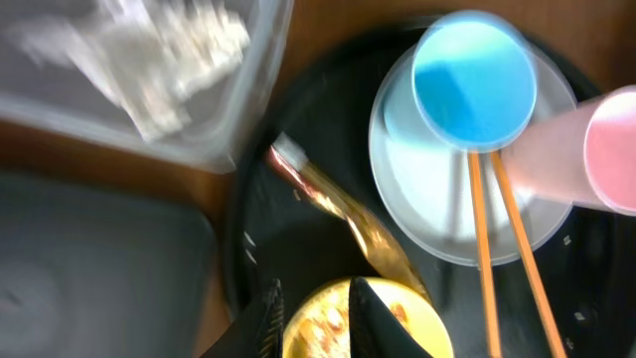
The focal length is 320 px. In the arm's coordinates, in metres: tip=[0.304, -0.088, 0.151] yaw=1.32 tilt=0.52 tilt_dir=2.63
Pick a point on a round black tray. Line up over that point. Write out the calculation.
Round black tray: at (290, 244)
Going straight down, the gripper lands at: (288, 232)
Gap right in the picture ~ 0.002 m
Gap up in the picture ~ -0.009 m
Picture right, in the arm's axes = (cos(yaw), sin(yaw)) = (cos(1.32), sin(1.32)) = (0.248, 0.969)
Picture up, in the arm's axes = (-sin(yaw), cos(yaw)) = (-0.969, 0.248)
Move = gap right * picture right + gap up * picture up = 0.002 * (0.248, 0.969) + (-0.009) * (-0.969, 0.248) = (0.009, 0.000) m
Target = tip + move = (0.304, -0.088) + (0.009, 0.000) = (0.313, -0.088) m
Length of the move = sqrt(0.009**2 + 0.000**2) = 0.009 m
Lined up before the move (within 0.02 m)? 0.009 < 0.02, so yes
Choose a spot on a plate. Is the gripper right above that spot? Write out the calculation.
Plate: at (420, 175)
Going straight down, the gripper lands at: (288, 232)
Gap right in the picture ~ 0.110 m
Gap up in the picture ~ 0.047 m
Picture right, in the arm's axes = (cos(yaw), sin(yaw)) = (cos(1.32), sin(1.32)) = (0.248, 0.969)
Picture up, in the arm's axes = (-sin(yaw), cos(yaw)) = (-0.969, 0.248)
Move = gap right * picture right + gap up * picture up = 0.110 * (0.248, 0.969) + 0.047 * (-0.969, 0.248) = (-0.018, 0.118) m
Target = tip + move = (0.304, -0.088) + (-0.018, 0.118) = (0.286, 0.030) m
Length of the move = sqrt((-0.018)**2 + 0.118**2) = 0.119 m
Lined up (within 0.02 m)? 0.119 >= 0.02, so no
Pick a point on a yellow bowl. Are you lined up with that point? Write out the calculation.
Yellow bowl: at (424, 327)
Going straight down, the gripper lands at: (288, 232)
Gap right in the picture ~ 0.095 m
Gap up in the picture ~ -0.063 m
Picture right, in the arm's axes = (cos(yaw), sin(yaw)) = (cos(1.32), sin(1.32)) = (0.248, 0.969)
Picture up, in the arm's axes = (-sin(yaw), cos(yaw)) = (-0.969, 0.248)
Move = gap right * picture right + gap up * picture up = 0.095 * (0.248, 0.969) + (-0.063) * (-0.969, 0.248) = (0.085, 0.076) m
Target = tip + move = (0.304, -0.088) + (0.085, 0.076) = (0.389, -0.012) m
Length of the move = sqrt(0.085**2 + 0.076**2) = 0.114 m
Lined up (within 0.02 m)? 0.114 >= 0.02, so no
